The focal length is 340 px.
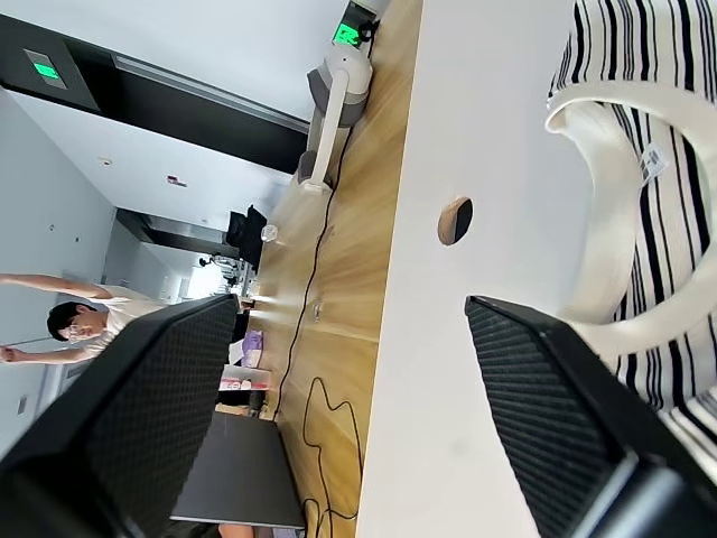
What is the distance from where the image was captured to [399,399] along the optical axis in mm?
351

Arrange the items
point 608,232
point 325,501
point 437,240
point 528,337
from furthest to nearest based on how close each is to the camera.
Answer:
point 325,501 > point 437,240 > point 608,232 > point 528,337

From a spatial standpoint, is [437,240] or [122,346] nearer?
[122,346]

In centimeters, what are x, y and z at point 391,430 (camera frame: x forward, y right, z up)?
(35.4, 3.2, -14.9)

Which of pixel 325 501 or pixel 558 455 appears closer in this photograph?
pixel 558 455

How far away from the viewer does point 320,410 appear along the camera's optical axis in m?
0.573

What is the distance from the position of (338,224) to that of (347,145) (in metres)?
0.189

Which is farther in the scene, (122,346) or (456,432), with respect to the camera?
(456,432)

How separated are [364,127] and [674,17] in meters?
0.533

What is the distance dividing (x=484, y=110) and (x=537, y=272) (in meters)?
0.176

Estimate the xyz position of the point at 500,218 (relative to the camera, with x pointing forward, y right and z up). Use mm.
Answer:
(269, 110, 56)

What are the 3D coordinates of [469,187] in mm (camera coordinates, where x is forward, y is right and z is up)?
(311, 100, 92)

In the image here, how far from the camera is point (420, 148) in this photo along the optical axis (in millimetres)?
413

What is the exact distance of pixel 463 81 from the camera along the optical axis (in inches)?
13.97

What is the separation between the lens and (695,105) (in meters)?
0.154

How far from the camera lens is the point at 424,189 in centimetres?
38.8

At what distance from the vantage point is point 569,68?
0.228m

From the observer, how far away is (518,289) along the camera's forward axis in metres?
0.239

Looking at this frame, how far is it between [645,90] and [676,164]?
0.048 meters

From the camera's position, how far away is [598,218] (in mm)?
183

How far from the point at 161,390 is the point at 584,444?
73 millimetres

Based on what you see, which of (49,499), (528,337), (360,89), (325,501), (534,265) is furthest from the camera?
(360,89)
